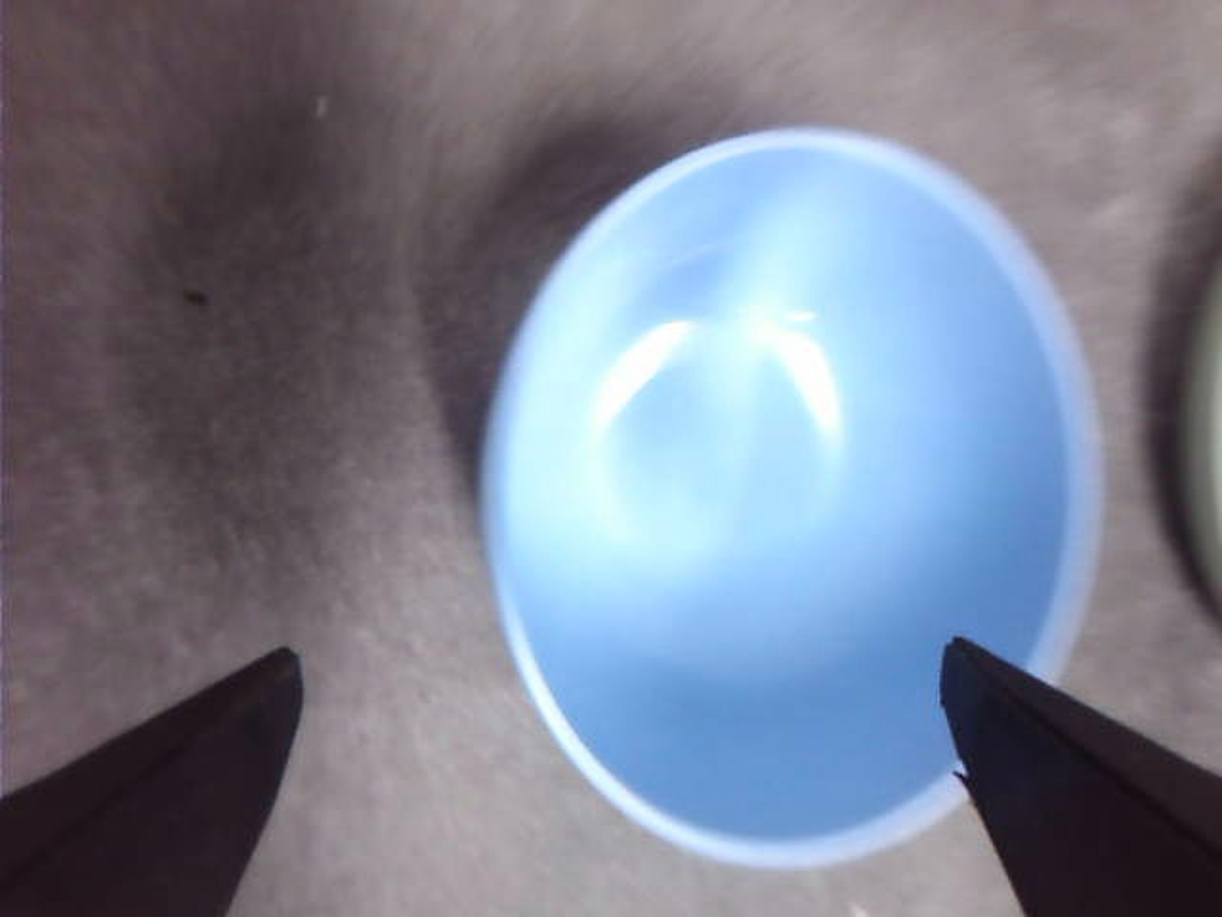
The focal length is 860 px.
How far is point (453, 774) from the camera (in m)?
0.19
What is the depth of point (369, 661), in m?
0.19
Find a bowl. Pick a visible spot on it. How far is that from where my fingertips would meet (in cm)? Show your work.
Where the fingertips would meet: pixel (632, 667), depth ≈ 12.3 cm
Bowl: pixel (791, 449), depth ≈ 22.3 cm
Forward = object depth - fingertip depth = 22.3 - 12.3 = 10.0 cm
Right of the fingertips ≈ 4.2 cm
Down from the fingertips ≈ -3.2 cm
Total distance = sqrt(forward^2 + right^2 + down^2) = sqrt(10.0^2 + 4.2^2 + (-3.2)^2) = 11.3 cm
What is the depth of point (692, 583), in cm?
21.4
